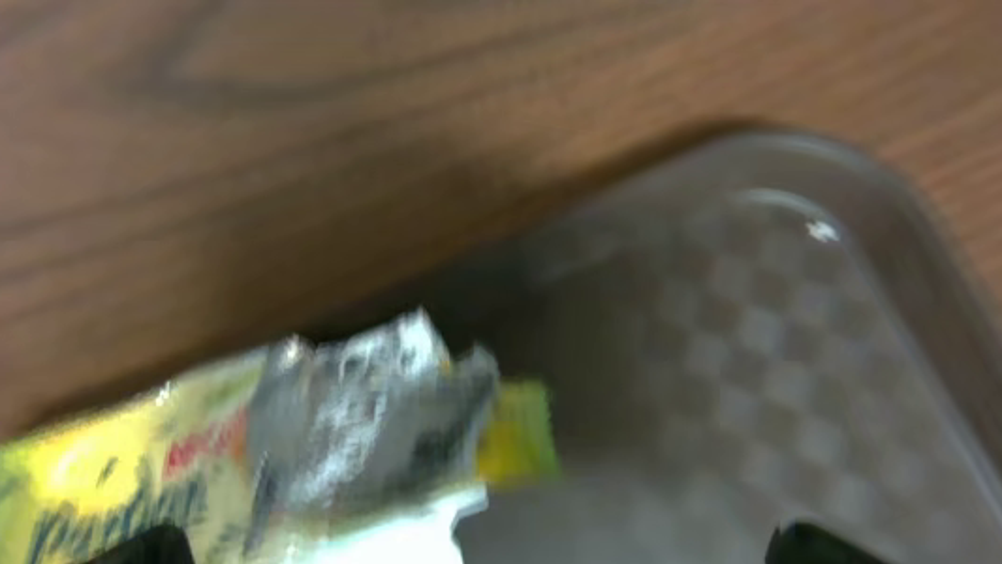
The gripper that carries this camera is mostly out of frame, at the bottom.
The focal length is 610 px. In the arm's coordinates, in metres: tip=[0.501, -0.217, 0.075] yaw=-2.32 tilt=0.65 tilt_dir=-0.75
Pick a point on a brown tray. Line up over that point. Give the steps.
Brown tray: pixel (739, 313)
Spot straight below the gripper: (478, 512)
Gap right in the picture ≈ 0.078 m
Gap up in the picture ≈ 0.059 m
Picture right, in the arm's axes = (cos(yaw), sin(yaw)) = (cos(-2.32), sin(-2.32)) = (-0.681, -0.732)
Picture up, in the arm's axes = (-sin(yaw), cos(yaw)) = (0.732, -0.681)
Move = gap right × picture right + gap up × picture up = 0.078 × (-0.681, -0.732) + 0.059 × (0.732, -0.681) = (-0.010, -0.097) m
Goal = tip + move = (0.501, -0.217) + (-0.010, -0.097) = (0.491, -0.314) m
Length of the move = √((-0.010)² + (-0.097)²) = 0.098 m
Lined up before moving (within 0.02 m)? 0.098 ≥ 0.02, so no
